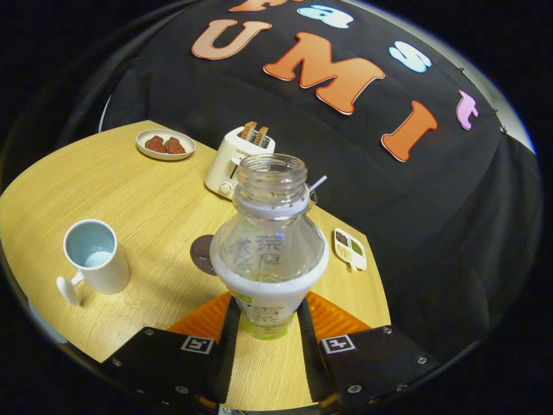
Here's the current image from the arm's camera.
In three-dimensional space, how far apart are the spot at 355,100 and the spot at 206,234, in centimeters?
Approximately 62.5 cm.

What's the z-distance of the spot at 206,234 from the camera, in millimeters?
Approximately 351 mm.

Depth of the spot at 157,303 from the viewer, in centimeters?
Approximately 19.9 cm.

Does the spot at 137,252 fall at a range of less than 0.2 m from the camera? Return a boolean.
False

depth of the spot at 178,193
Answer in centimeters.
Approximately 39.6 cm.

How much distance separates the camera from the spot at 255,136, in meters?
Approximately 0.460 m.

